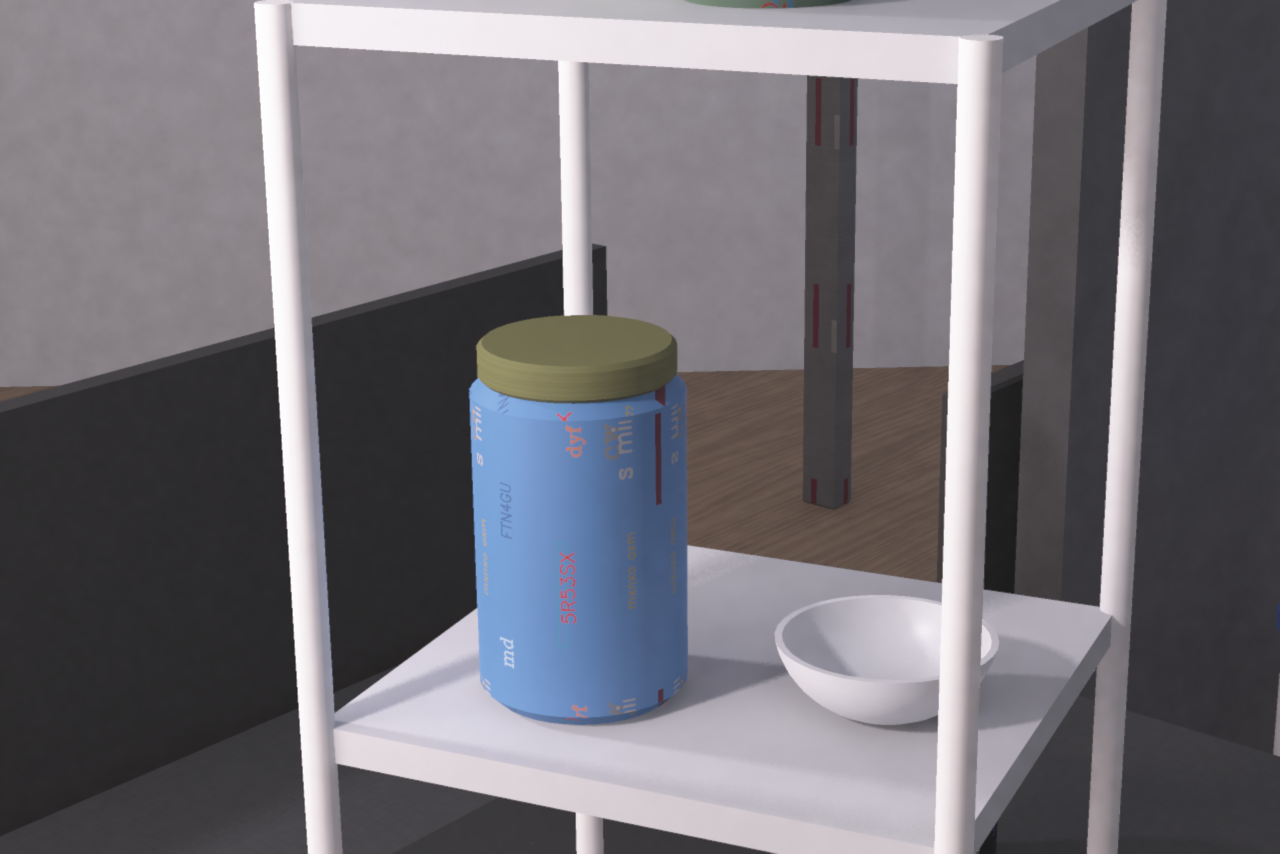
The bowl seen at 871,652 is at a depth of 95.6 centimeters.
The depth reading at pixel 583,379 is 86.8 centimeters.
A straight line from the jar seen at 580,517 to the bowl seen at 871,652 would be 15.3 centimeters long.
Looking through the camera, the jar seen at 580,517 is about 88.1 centimeters away.
